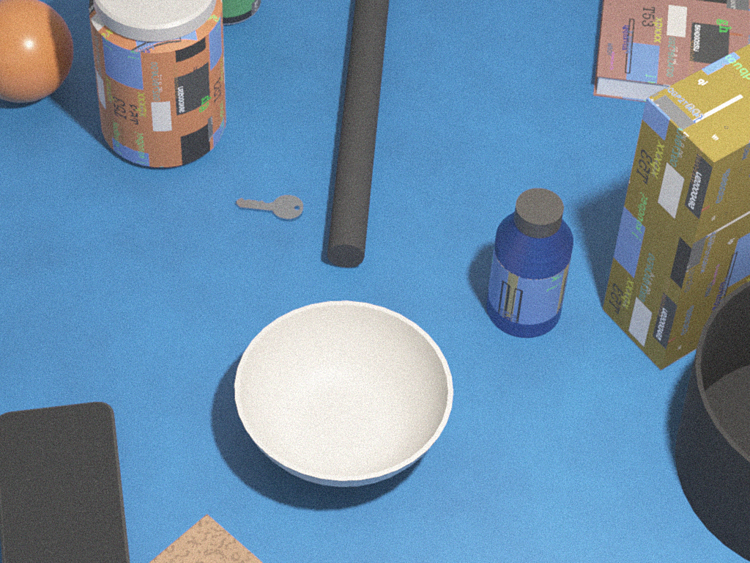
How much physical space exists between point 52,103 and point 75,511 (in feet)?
1.131

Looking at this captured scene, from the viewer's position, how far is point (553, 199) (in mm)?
1248

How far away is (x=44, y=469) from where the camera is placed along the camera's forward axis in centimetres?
122.7

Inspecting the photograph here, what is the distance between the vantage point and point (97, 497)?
1.216 meters

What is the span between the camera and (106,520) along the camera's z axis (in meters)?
1.207

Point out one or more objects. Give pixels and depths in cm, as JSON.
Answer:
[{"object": "bowl", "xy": [343, 393], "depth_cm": 127.5}, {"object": "bottle", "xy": [530, 266], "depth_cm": 125.4}]

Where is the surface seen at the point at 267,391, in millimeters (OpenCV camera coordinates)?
(-67, 69, 1258)

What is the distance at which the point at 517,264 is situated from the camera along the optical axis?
125.6cm

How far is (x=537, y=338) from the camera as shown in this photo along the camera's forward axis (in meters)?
1.312

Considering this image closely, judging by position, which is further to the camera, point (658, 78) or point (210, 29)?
point (658, 78)

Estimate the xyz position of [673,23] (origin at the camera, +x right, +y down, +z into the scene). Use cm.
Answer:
(21.9, -18.9, 146.8)

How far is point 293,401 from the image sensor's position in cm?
126.9

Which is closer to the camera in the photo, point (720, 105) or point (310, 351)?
point (720, 105)

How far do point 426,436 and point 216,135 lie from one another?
290 millimetres

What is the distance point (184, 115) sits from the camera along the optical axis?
4.424 feet

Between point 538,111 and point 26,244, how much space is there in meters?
0.376

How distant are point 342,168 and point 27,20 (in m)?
0.239

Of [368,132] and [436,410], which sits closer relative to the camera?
[436,410]
